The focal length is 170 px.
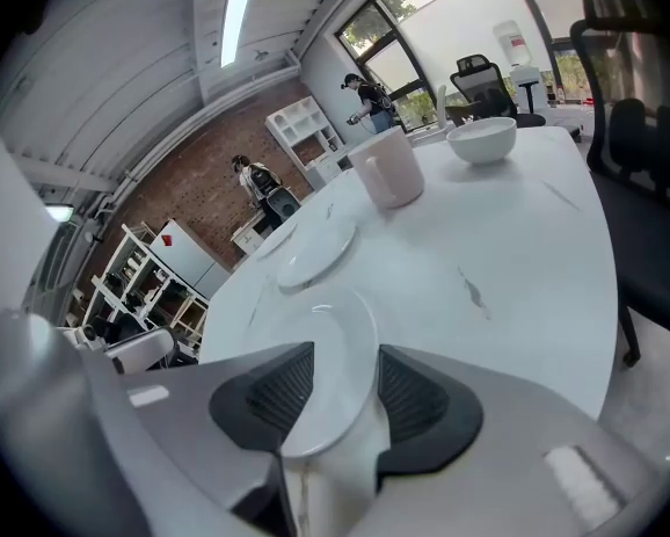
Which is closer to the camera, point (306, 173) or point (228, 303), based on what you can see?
point (228, 303)

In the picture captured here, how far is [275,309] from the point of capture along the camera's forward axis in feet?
0.781

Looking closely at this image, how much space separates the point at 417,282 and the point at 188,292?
2913 mm

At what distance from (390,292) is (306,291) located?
0.098 m

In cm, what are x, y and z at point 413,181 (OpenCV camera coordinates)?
(9.9, -11.1, 19.5)

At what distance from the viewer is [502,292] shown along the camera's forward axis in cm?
8.3

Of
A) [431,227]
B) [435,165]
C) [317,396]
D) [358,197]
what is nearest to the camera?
[317,396]

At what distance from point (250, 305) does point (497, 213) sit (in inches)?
14.45

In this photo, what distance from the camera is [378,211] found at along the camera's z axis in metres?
0.251

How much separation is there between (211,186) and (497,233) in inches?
134.29

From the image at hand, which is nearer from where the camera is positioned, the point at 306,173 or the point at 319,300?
the point at 319,300

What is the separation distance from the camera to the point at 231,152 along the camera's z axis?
2.360 metres

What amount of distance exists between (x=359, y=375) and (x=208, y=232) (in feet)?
10.955

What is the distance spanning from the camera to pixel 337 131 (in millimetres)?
3002

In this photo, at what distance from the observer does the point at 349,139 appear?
3.000 m

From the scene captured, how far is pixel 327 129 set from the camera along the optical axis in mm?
2776

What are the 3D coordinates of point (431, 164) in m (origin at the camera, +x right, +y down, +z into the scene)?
(0.175, -0.190, 0.259)

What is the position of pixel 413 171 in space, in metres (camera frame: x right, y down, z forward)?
(0.098, -0.123, 0.189)

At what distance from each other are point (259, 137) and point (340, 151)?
1.458 meters

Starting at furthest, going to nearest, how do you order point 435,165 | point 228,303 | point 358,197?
1. point 228,303
2. point 358,197
3. point 435,165

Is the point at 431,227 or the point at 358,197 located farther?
the point at 358,197

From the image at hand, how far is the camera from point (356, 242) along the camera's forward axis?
0.228m

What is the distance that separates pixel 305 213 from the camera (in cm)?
50.8
